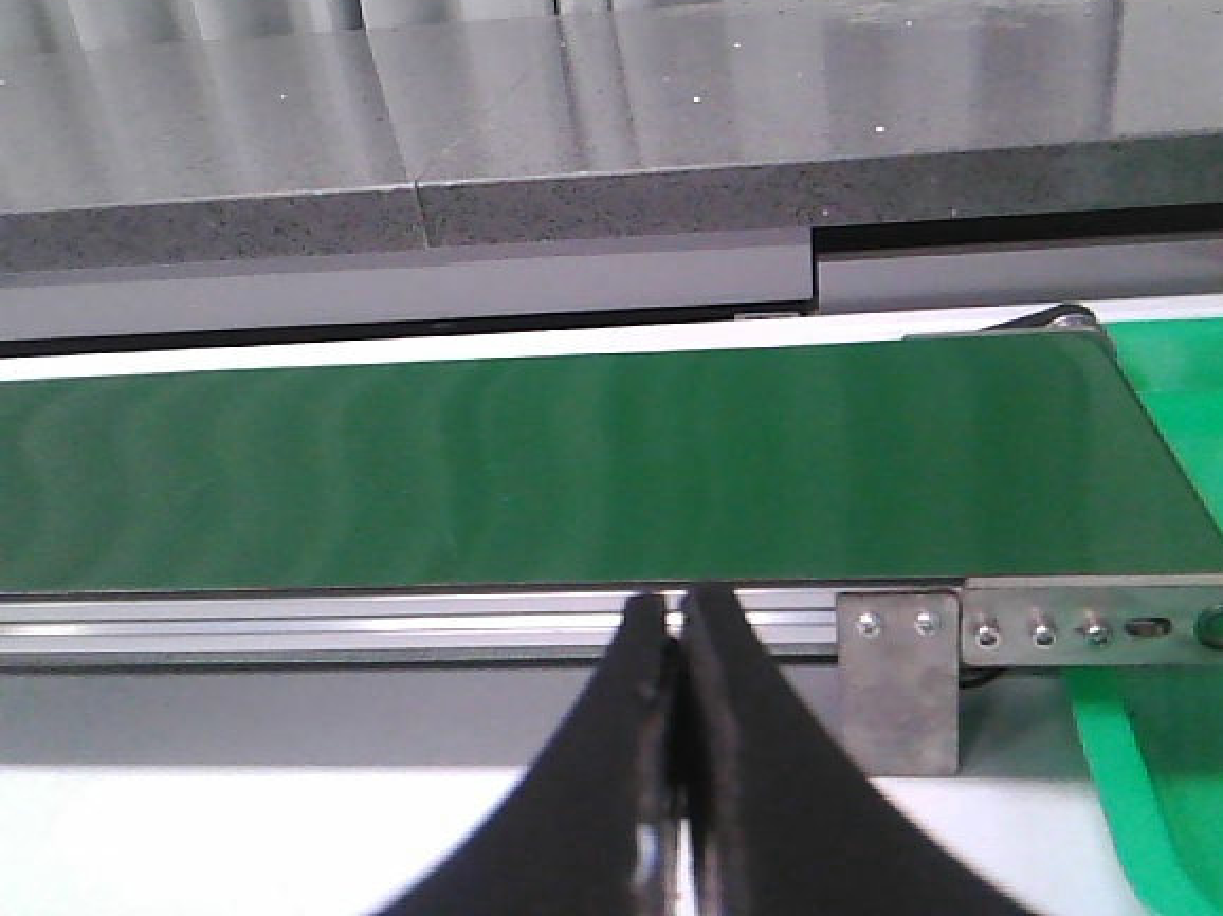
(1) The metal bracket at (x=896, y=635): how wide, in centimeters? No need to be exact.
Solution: 3 centimeters
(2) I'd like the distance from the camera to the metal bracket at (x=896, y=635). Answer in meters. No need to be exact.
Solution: 0.29 meters
